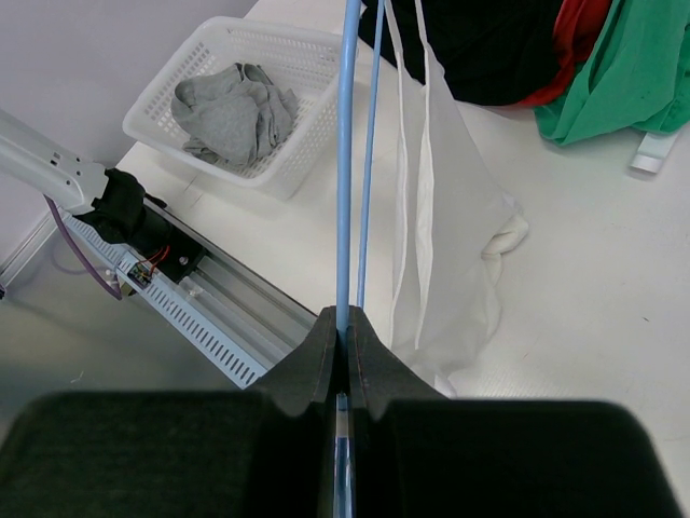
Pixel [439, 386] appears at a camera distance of 454 mm.
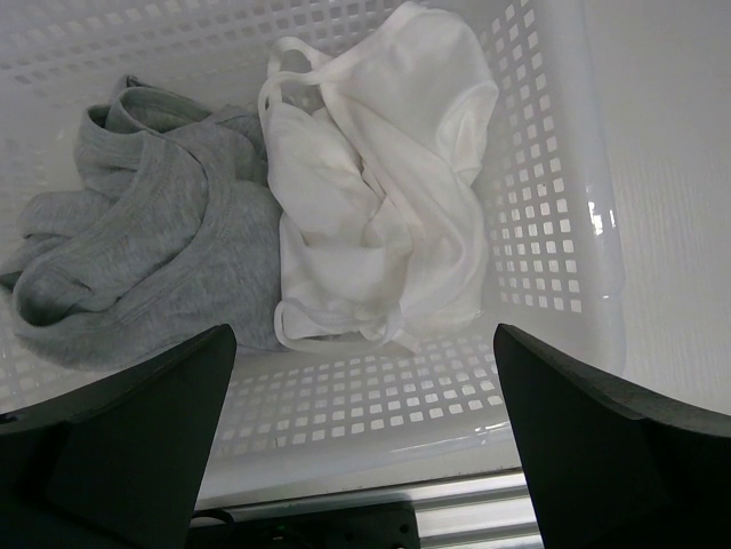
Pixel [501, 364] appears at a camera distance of 143 mm.
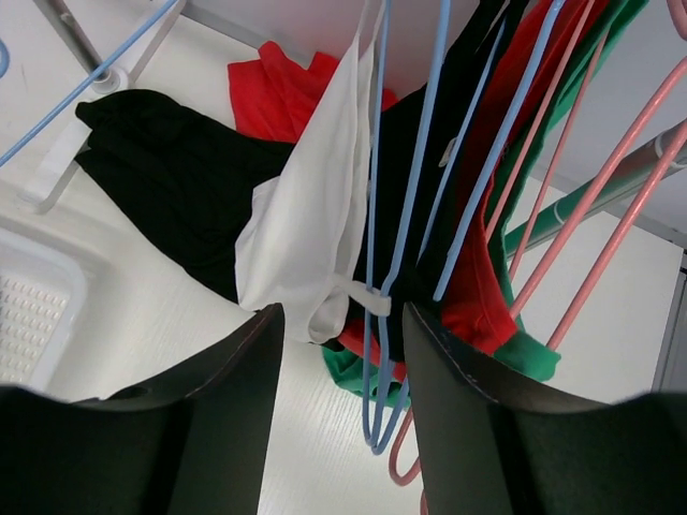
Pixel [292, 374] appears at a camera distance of 506 mm.
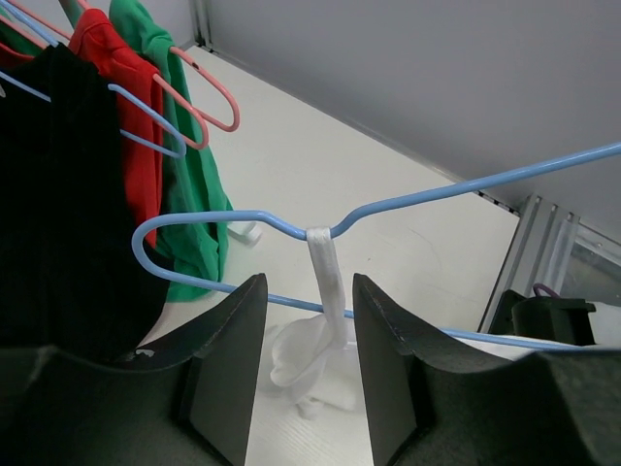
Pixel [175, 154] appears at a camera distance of 266 mm.
